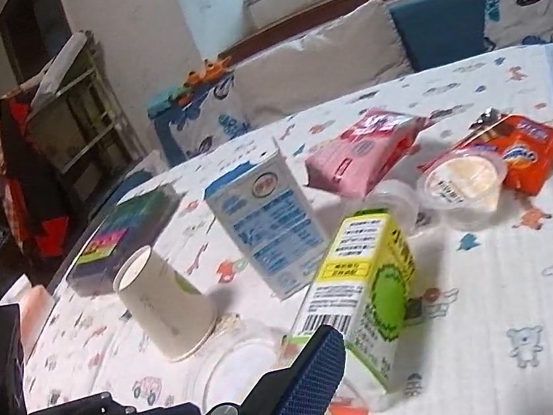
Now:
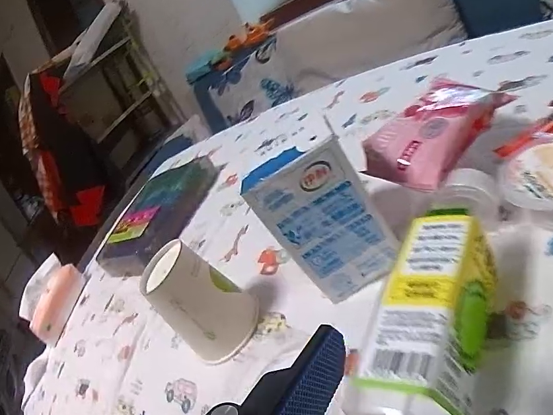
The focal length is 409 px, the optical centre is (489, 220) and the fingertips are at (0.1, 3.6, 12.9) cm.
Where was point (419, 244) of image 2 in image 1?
[346, 237]
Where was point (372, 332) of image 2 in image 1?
[305, 305]
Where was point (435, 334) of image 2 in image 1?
[353, 301]
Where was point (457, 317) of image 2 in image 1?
[372, 288]
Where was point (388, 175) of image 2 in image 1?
[325, 187]
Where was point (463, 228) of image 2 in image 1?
[381, 222]
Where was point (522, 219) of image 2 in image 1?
[439, 222]
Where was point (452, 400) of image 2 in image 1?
[371, 359]
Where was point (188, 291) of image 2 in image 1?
[156, 290]
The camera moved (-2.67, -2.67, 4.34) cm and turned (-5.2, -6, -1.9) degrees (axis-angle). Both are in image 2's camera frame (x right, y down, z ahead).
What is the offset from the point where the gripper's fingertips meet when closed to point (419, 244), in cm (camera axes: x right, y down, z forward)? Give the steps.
In image 1: (346, 237)
Lens distortion: small
With the camera's turn undone = (346, 237) rotated by (5.2, 6, 1.9) degrees = (393, 196)
Shift in y = 196 - 244 = -48 px
Pixels from centre = 196 - 220 = -24 px
Depth = (focal length * move down - pixels from centre * move ahead) / shift = (409 * (-2.67) - (-24) * 4.34) / (-48) = (-1092.03 - (-104.16)) / (-48) = -987.87 / (-48) = 20.6 cm
Right of the camera = (x - centre x) * depth / focal length = (419 - 489) * 20.6 / 409 = -3.5 cm
Down from the camera = (y - centre y) * depth / focal length = (244 - 220) * 20.6 / 409 = 1.2 cm
From the fingertips = (right, down, depth) - fingertips = (-3.5, 1.2, 20.6) - (0.1, 3.6, 12.9) = (-3.6, -2.4, 7.7) cm
Is that point where the fingertips would close? no
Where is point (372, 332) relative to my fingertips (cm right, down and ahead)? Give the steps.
In image 1: (305, 305)
Lens distortion: large, but it has little effect on this depth
With the camera's turn undone = (305, 305) rotated by (5.2, 6, 1.9) degrees = (355, 259)
Shift in y = 259 - 332 = -73 px
Pixels from centre = 259 - 220 = 39 px
Depth = (focal length * move down - pixels from centre * move ahead) / shift = (409 * (-2.67) - 39 * 4.34) / (-73) = (-1092.03 - 169.26) / (-73) = -1261.29 / (-73) = 17.3 cm
Right of the camera ~ -5.3 cm
Down from the camera ~ 5.0 cm
From the fingertips = (right, down, depth) - fingertips = (-5.3, 5.0, 17.3) - (0.1, 3.6, 12.9) = (-5.4, 1.4, 4.4) cm
Is that point where the fingertips would close? no
